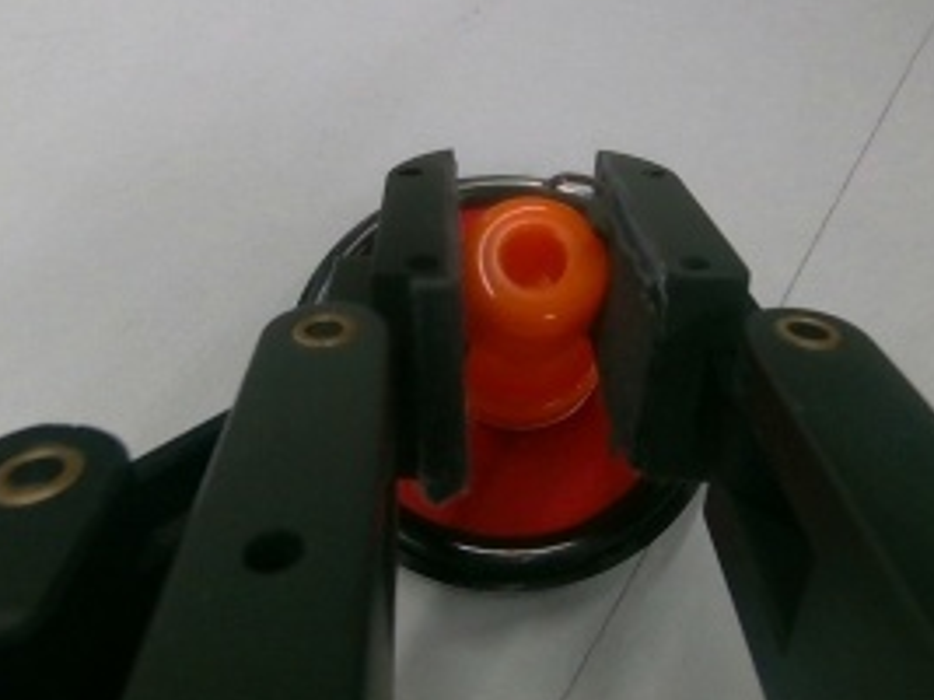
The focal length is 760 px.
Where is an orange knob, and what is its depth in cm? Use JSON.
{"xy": [536, 250], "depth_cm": 10.3}
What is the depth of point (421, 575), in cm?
10.5
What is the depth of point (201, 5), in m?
0.17
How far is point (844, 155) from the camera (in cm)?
15.0
